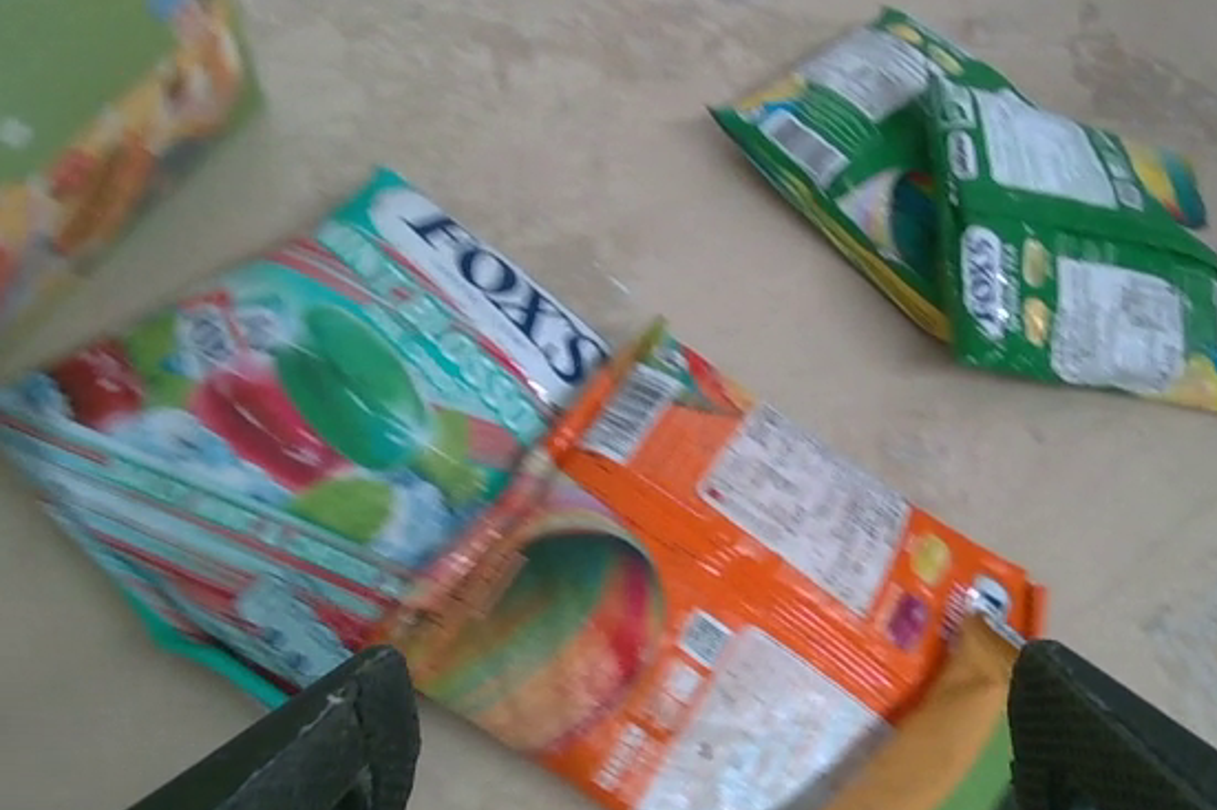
If the image were spun a whole turn in its own plane, would the green packet at (1076, 288) lie to the left or right of the large orange packet at (694, 612)?
=> right
If a sheet were pulled sideways across the picture so it covered the green packet at (1076, 288) before the large orange packet at (694, 612), which side would it come from, right or left?
=> right
If this scene were split into depth-ordered layers for compositing, would the layer for the large orange packet at (694, 612) sit below the layer for the green packet at (1076, 288)?
=> no
Would the green packet at (1076, 288) lead if the large orange packet at (694, 612) and the green packet at (1076, 288) got reeled in toward the camera together?
=> no
